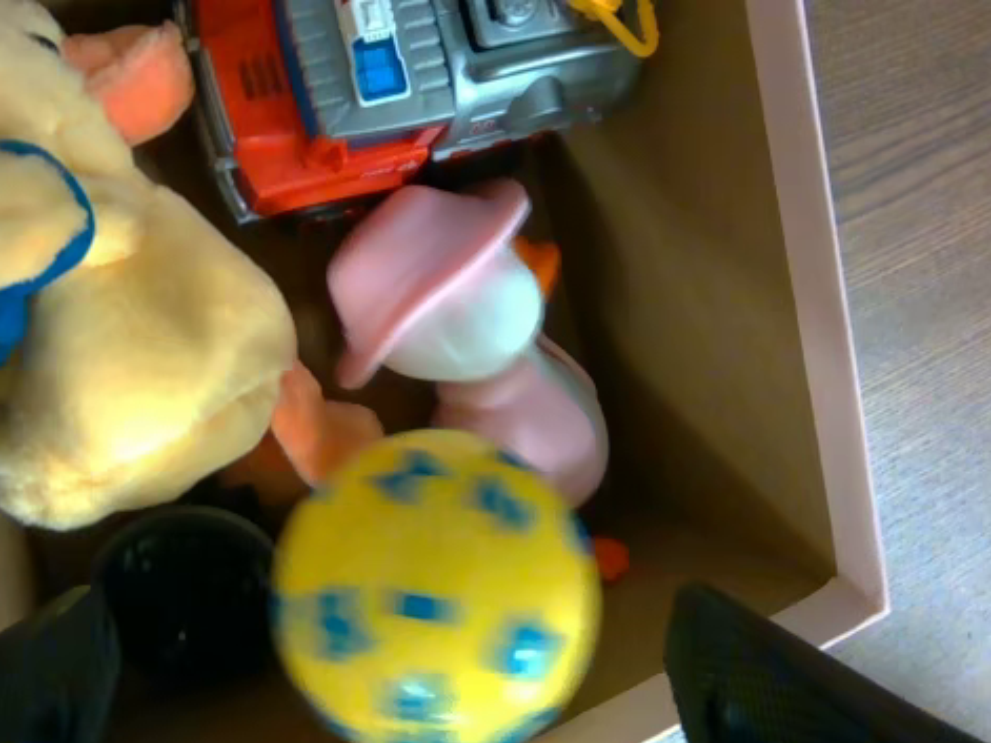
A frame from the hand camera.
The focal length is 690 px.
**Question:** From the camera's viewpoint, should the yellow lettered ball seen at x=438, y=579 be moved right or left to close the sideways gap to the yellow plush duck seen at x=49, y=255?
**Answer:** Left

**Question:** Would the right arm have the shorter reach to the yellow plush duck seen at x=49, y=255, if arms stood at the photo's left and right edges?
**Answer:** No

